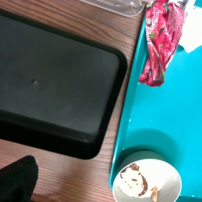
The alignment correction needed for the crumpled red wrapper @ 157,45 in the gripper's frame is 0.048 meters right and 0.028 meters up.
